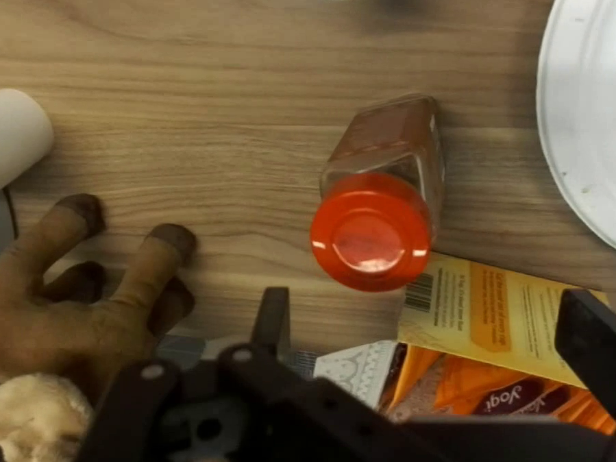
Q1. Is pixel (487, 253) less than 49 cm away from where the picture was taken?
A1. Yes

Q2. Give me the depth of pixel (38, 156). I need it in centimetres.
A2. 32.8 cm

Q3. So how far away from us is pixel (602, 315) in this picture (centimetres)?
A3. 13.2 cm

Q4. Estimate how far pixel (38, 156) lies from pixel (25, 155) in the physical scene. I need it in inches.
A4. 0.5 in

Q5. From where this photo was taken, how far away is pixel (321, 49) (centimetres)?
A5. 25.5 cm

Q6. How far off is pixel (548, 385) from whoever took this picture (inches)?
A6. 9.2 in

